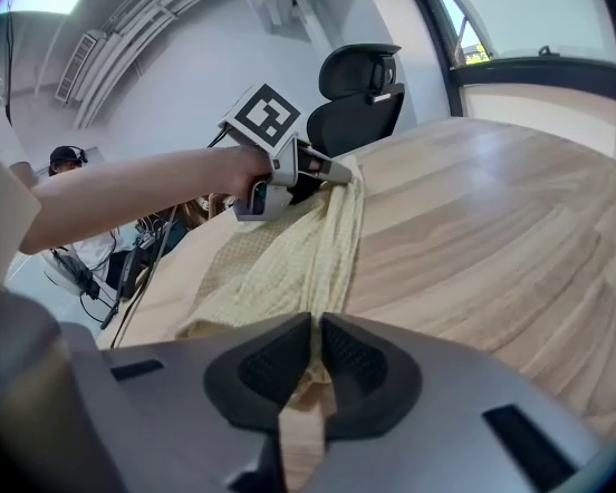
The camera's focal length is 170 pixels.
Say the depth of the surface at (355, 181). 0.252 m.
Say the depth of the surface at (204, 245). 0.395 m.
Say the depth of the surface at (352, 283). 0.137 m.
